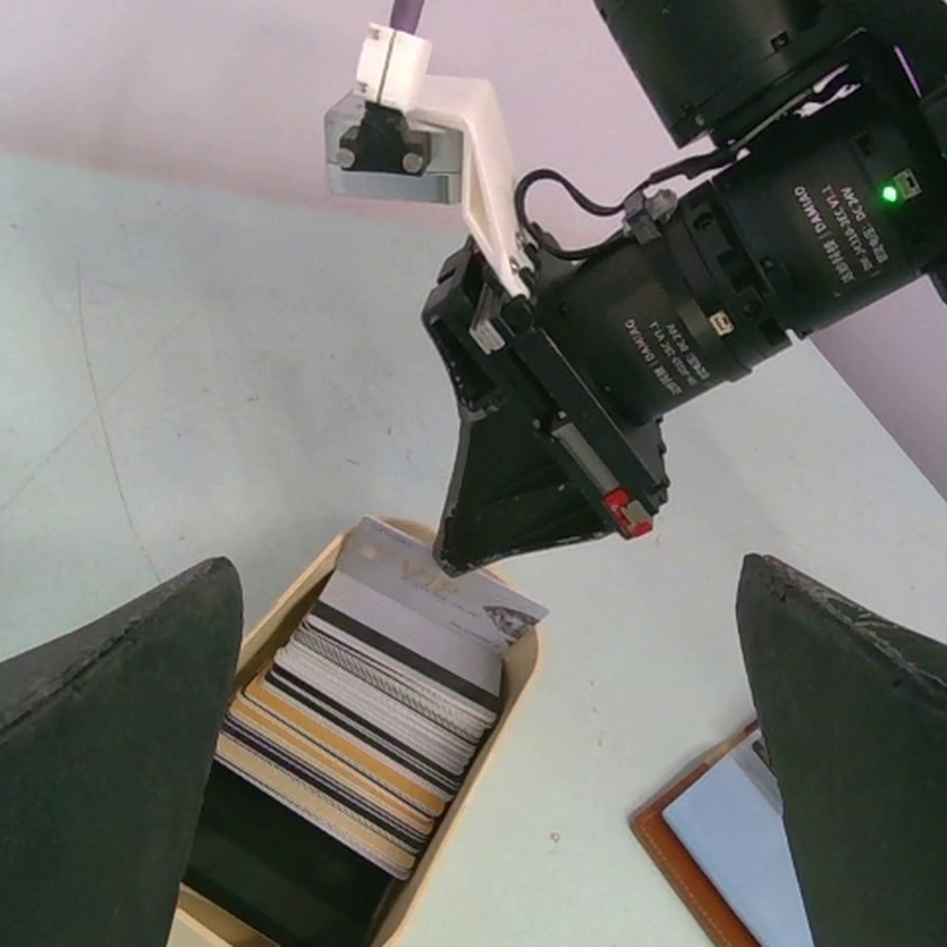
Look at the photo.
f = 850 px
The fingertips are 207 mm off the table.
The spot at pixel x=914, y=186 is 271 mm above the table.
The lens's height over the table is 313 mm.
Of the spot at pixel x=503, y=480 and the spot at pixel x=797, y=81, the spot at pixel x=503, y=480 is lower.
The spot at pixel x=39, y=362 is 0 mm above the table.
